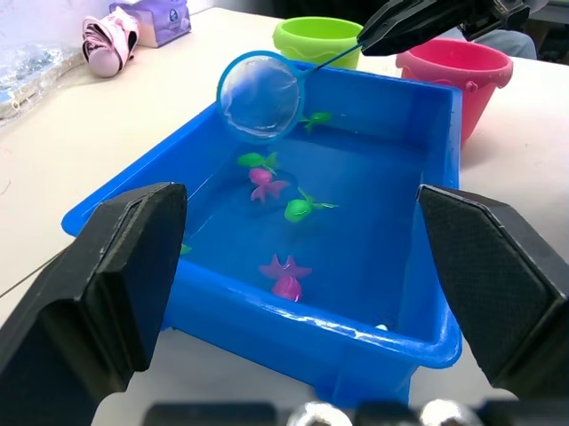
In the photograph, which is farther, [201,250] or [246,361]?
[201,250]

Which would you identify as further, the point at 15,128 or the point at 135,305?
the point at 15,128

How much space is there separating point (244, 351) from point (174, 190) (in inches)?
4.99

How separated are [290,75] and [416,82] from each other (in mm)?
119

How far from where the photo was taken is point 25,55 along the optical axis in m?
0.496

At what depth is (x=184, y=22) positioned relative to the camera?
673 millimetres

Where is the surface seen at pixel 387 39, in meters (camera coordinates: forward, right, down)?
(0.246, 0.075, -0.122)

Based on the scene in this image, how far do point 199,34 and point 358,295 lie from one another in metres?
0.660

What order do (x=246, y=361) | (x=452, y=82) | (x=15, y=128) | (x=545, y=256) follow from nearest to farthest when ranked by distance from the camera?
(x=545, y=256) < (x=246, y=361) < (x=452, y=82) < (x=15, y=128)

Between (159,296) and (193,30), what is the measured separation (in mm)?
757

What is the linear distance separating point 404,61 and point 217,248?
265 millimetres

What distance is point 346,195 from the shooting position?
289 mm

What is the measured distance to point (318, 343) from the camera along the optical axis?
0.487 ft

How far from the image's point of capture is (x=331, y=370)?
0.160 m

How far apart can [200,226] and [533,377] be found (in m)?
0.226

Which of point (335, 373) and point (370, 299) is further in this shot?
point (370, 299)

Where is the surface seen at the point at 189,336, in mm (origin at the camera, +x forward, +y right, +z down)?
(201, -53, 72)

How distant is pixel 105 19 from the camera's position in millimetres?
505

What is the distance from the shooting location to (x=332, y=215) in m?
0.271

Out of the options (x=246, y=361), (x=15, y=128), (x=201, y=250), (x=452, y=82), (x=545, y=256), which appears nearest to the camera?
(x=545, y=256)

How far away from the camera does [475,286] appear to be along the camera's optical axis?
7.2 cm

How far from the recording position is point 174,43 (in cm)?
64.4

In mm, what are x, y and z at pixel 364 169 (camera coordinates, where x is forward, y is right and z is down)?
(319, 75, -39)
